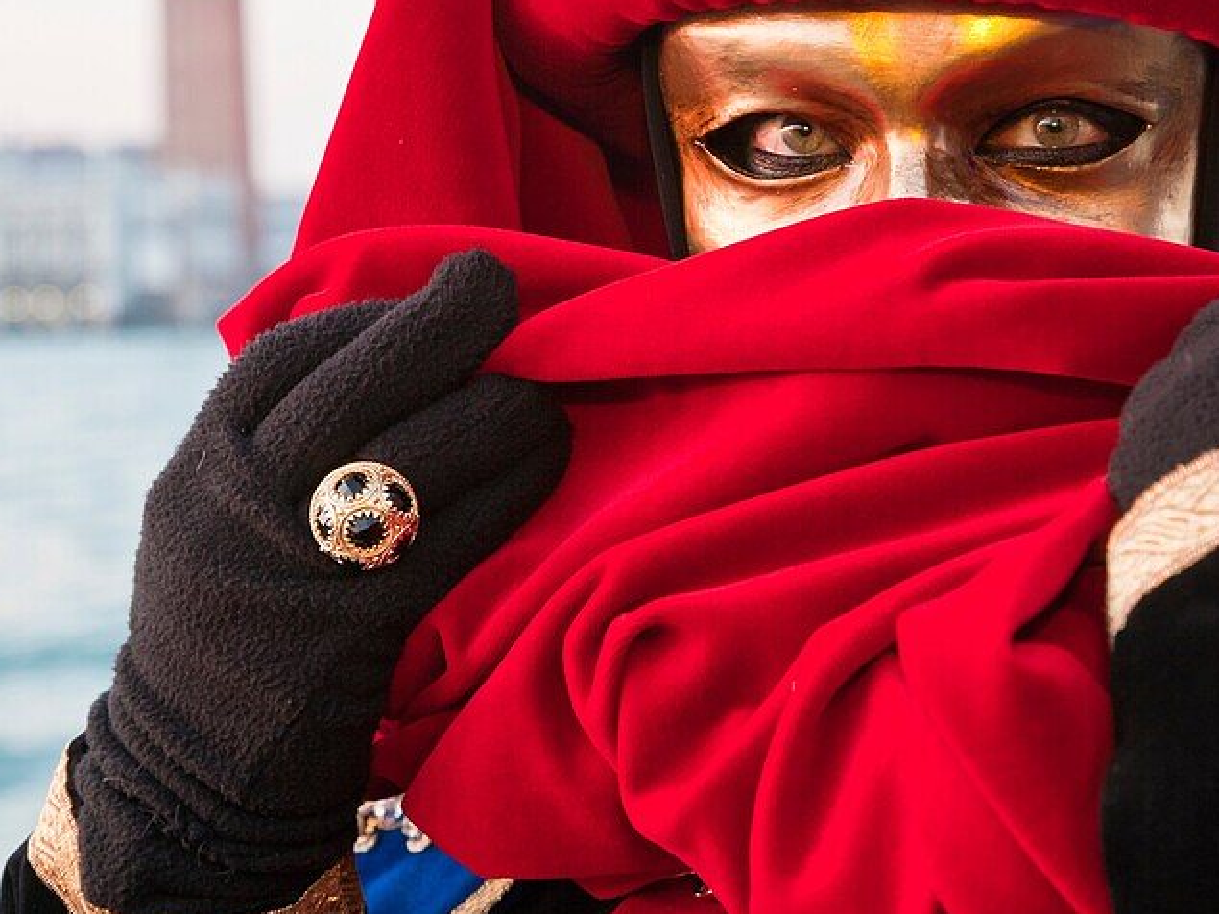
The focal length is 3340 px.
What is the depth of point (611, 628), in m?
0.730
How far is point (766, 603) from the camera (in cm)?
72.4
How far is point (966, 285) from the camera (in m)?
0.745
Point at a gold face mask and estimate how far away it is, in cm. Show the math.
Pixel: (932, 114)
Opposite edges: (665, 106), (1200, 123)
Size in the image = sqrt((1200 - 665)^2 + (123 - 106)^2) = 535 px
True size ≈ 13.9 cm
Distance = focal length * true size / size in the image = 3340 * 13.9 / 535 = 86.8 cm
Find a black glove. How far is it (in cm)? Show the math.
Pixel: (279, 607)
Opposite edges: (127, 911), (475, 252)
Size in the image = sqrt((475 - 127)^2 + (911 - 252)^2) = 745 px
True size ≈ 17.4 cm
Distance = focal length * true size / size in the image = 3340 * 17.4 / 745 = 78.0 cm
